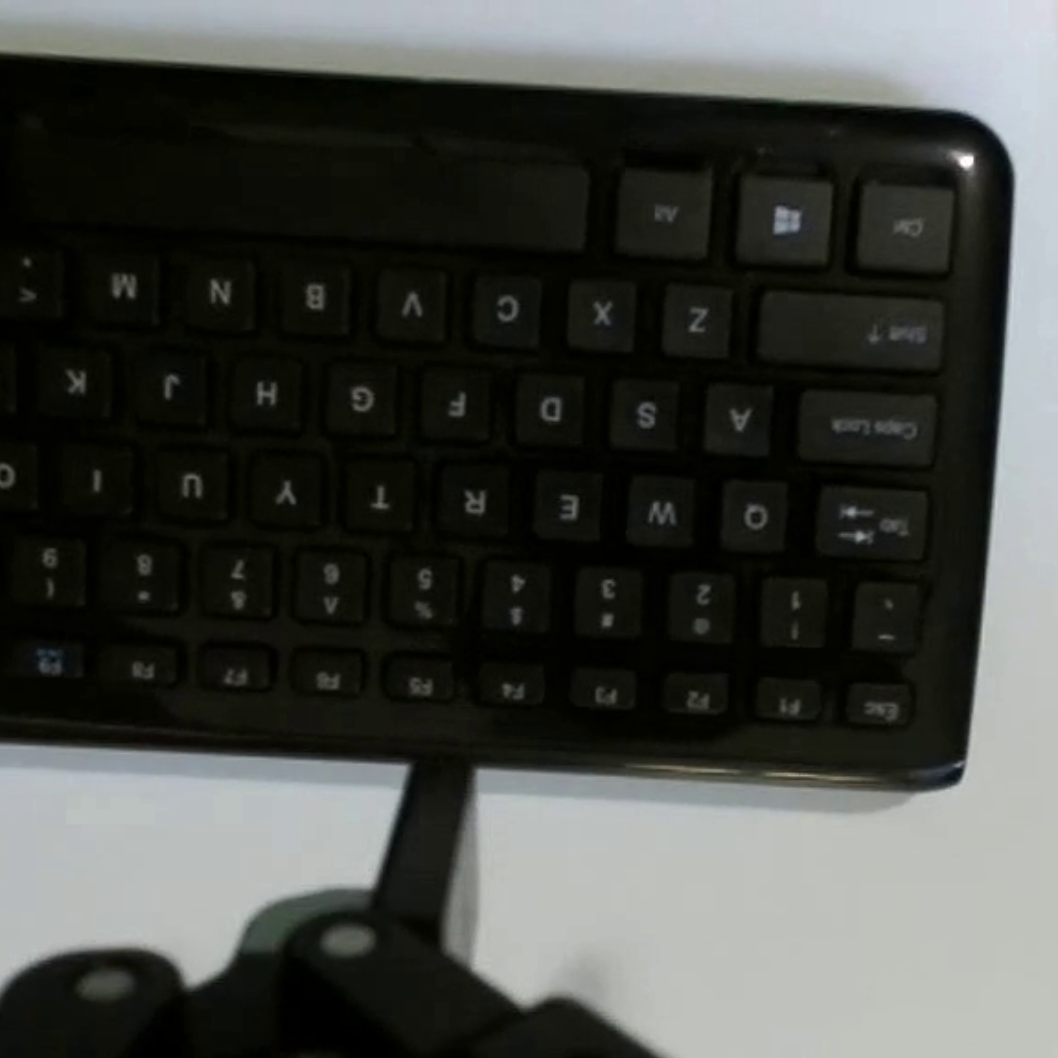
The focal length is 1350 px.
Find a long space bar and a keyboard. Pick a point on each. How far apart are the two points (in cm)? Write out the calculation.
Long space bar: at (357, 195), depth: about 26.7 cm
Keyboard: at (6, 398), depth: about 27.1 cm
Difference in the image plane: about 8.1 cm
Depth difference = 27.1 - 26.7 = 0.4 cm
Straight-line distance = sqrt(difference in the image plane^2 + depth difference^2) = sqrt(8.1^2 + 0.4^2) = 8.1 cm
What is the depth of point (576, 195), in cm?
26.5
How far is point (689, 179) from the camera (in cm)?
26.5
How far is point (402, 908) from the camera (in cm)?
12.5
